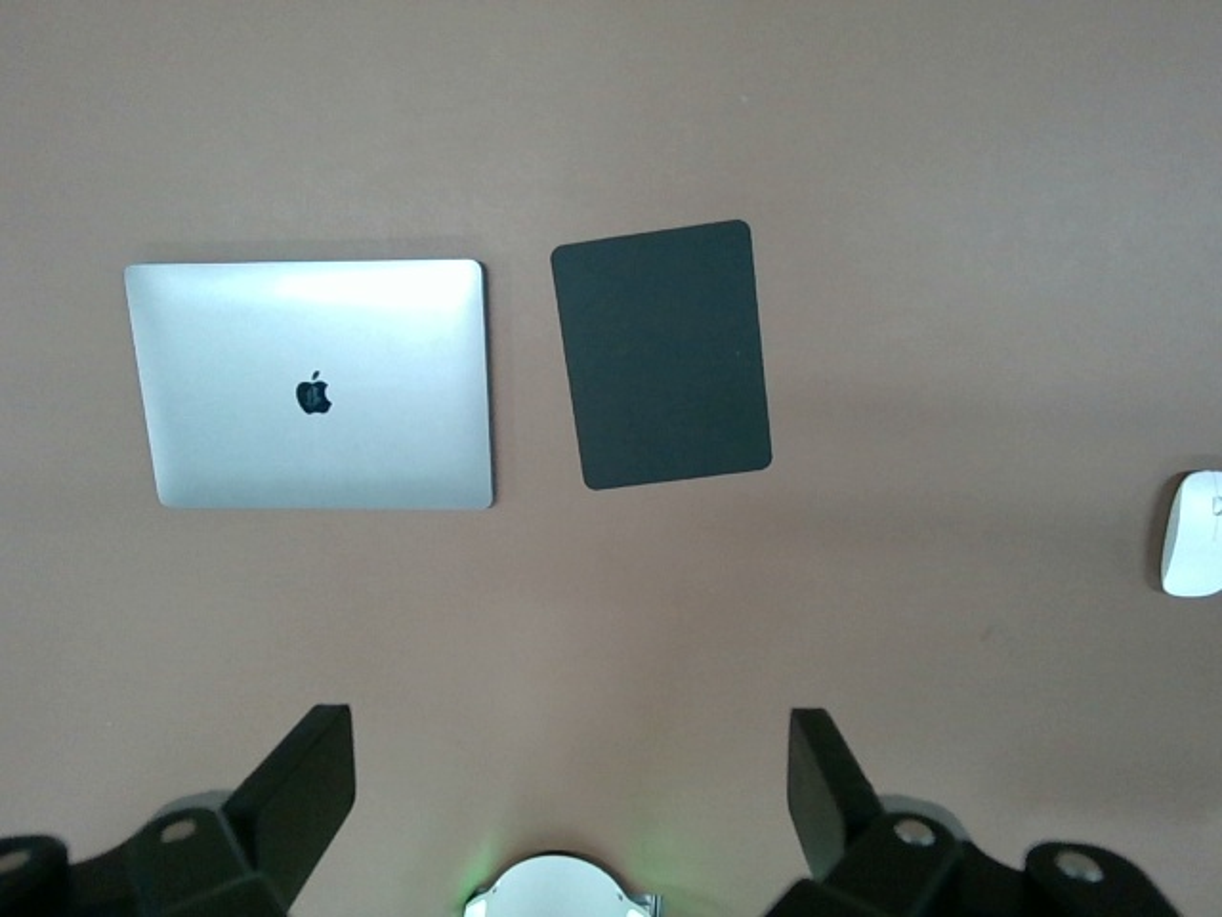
Looking from the camera, where would a wedge on the white mouse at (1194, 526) stop it from drifting sideways into the silver laptop, right or left?
Answer: left
If a robot mixed up left and right and fetched what it thought was the left one of the white mouse and the silver laptop in this image, which would it bring, the silver laptop or the white mouse?
Answer: the white mouse
